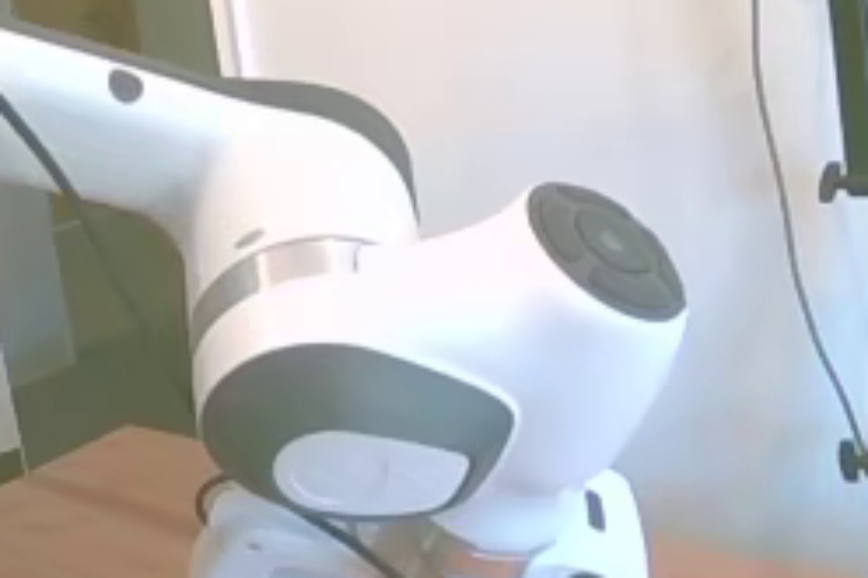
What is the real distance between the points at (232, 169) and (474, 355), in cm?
12.4
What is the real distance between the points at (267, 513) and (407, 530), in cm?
6.5
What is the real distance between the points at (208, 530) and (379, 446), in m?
0.170
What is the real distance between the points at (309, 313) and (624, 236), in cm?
11.9
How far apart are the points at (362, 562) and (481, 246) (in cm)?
17.8
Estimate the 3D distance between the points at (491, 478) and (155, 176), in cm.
17.5
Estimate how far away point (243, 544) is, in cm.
58.7
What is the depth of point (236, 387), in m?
0.469
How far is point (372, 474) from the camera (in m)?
0.484
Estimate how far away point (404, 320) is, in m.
0.471
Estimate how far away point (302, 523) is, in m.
0.586
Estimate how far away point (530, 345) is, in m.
0.476
